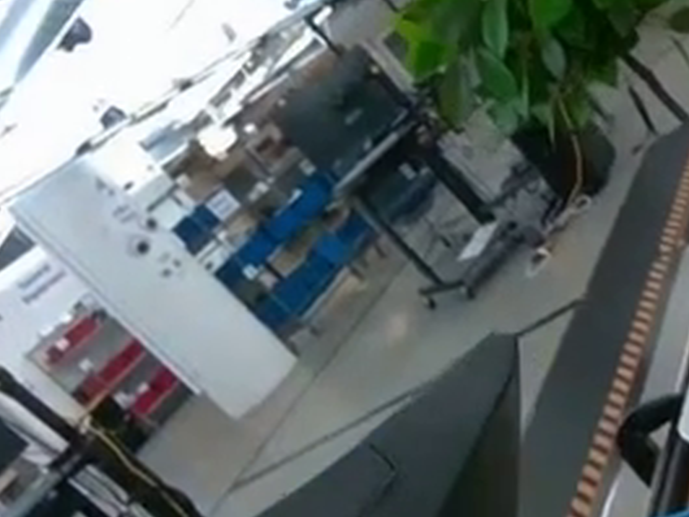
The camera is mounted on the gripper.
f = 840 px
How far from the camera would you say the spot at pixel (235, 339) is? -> I'd say 5.22 m.
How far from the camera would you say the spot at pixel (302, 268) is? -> I'd say 5.43 m.
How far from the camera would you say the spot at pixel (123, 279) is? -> I'd say 5.12 m.
